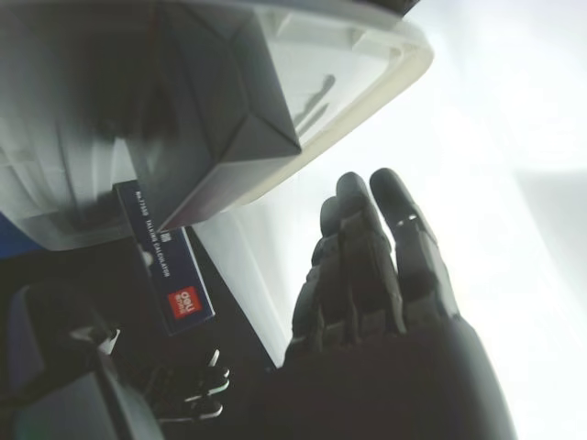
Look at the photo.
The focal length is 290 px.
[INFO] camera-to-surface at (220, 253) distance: 473 millimetres
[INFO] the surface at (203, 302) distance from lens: 253 millimetres
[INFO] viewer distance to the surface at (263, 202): 429 millimetres
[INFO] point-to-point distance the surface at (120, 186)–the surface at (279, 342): 357 millimetres
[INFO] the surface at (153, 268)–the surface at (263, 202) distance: 213 millimetres
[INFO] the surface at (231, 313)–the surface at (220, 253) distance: 99 millimetres
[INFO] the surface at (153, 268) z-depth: 236 millimetres
